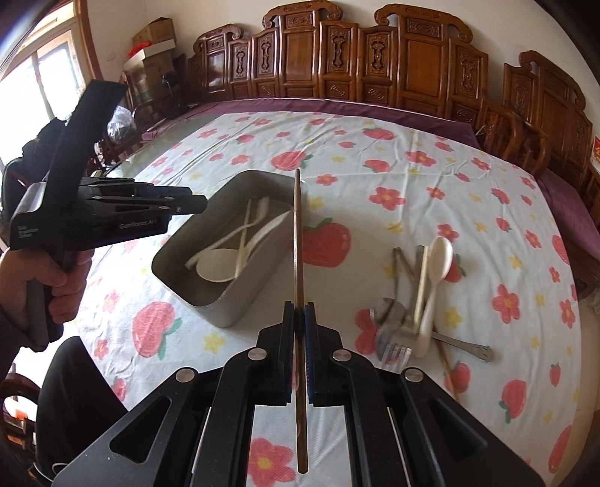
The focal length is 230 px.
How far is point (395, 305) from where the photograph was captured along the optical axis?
224 millimetres

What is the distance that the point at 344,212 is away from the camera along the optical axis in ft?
1.074

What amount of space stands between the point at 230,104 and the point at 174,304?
145.8cm

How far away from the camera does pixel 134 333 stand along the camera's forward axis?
0.777 feet

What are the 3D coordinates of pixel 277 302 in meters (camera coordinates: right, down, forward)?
(-0.024, 0.055, 0.252)

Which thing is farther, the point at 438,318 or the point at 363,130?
the point at 363,130

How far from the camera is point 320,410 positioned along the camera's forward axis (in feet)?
0.578

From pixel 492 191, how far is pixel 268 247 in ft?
1.479

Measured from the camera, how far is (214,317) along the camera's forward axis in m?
0.212

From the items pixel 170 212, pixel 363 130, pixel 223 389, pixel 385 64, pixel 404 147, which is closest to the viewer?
pixel 223 389

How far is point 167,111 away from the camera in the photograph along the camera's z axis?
53.46 inches

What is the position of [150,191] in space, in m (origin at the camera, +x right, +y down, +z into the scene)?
(-0.141, -0.059, 0.183)

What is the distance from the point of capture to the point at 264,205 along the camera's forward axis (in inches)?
13.81

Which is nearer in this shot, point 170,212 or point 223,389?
point 223,389

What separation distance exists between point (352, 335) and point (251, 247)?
15.8 centimetres

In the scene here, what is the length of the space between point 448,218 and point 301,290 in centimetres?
29.5

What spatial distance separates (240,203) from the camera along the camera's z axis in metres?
0.353

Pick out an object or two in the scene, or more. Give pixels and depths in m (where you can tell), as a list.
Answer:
- tray (225, 299): 0.205 m
- dark brown chopstick (299, 239)
